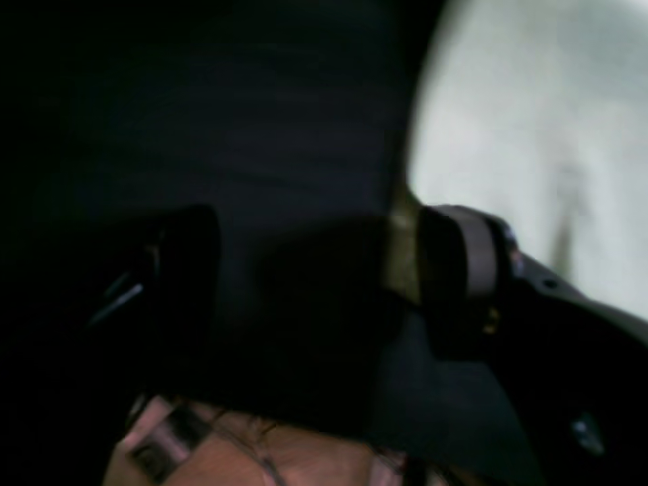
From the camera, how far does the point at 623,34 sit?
138 millimetres

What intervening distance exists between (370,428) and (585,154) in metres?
0.127

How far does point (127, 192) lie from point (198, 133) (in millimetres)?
31

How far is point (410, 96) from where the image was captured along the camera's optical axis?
0.135 m

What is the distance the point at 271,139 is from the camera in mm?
130

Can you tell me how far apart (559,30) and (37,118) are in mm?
192

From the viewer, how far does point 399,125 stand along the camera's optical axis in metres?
0.133

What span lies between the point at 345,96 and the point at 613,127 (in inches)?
4.08

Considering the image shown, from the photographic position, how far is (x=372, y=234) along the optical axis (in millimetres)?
127

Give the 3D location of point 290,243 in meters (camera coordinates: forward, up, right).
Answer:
(0.125, 0.000, -0.011)

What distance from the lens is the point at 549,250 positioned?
0.131 metres

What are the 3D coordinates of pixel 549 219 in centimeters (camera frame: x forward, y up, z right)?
(13.3, 0.8, 8.3)

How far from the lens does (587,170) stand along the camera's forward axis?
0.448 ft

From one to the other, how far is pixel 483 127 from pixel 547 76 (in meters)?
0.032

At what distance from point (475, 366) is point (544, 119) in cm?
9.5

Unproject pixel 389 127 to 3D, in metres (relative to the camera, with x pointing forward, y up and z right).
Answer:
(0.133, 0.042, 0.024)

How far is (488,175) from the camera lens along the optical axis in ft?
0.441

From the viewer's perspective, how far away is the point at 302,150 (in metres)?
0.130
